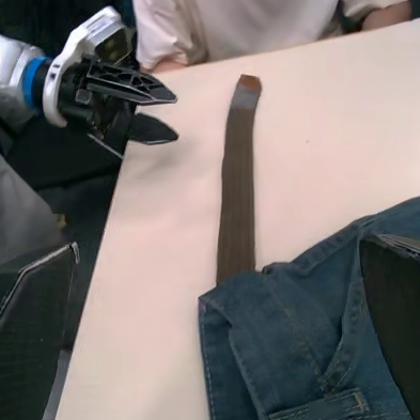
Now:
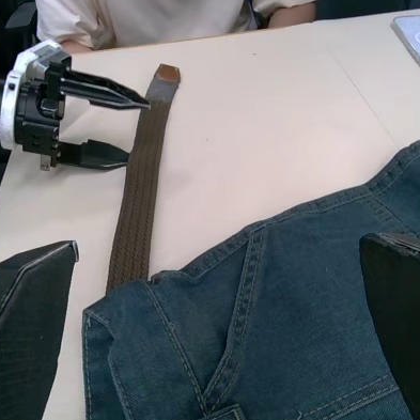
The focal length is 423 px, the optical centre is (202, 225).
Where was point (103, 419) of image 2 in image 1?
[225, 396]
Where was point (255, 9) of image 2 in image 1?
[346, 13]
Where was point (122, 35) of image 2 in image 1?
[215, 51]
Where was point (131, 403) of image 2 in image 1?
[253, 382]
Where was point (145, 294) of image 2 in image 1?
[260, 282]
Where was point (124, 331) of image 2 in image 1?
[242, 316]
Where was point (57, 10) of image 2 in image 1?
[156, 32]
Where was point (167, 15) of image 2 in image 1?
[259, 28]
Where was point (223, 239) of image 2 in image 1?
[332, 233]
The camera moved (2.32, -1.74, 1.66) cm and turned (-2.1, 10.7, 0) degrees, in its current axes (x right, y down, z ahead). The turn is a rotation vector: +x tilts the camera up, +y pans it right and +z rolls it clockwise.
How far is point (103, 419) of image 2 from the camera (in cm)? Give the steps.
In image 1: (225, 396)
Lens distortion: small
Without the rotation = (225, 396) rotated by (2.1, -10.7, 0) degrees = (146, 379)
Shift in x = 146 − 103 = 43 px
Pixels from centre = 146 − 202 = -56 px
Depth = (focal length × move right − pixels from centre × move ahead) ÷ shift = (423 × 2.32 − (-56) × 1.66) ÷ 43 = (981.36 − (-92.96)) ÷ 43 = 1074.32 ÷ 43 = 25.0 cm
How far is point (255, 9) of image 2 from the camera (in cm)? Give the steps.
In image 1: (346, 13)
Lens distortion: small
Without the rotation = (346, 13) rotated by (2.1, -10.7, 0) degrees = (264, 3)
Shift in x = 264 − 255 = 9 px, too small to triangulate
Depth ≈ 76.6 cm
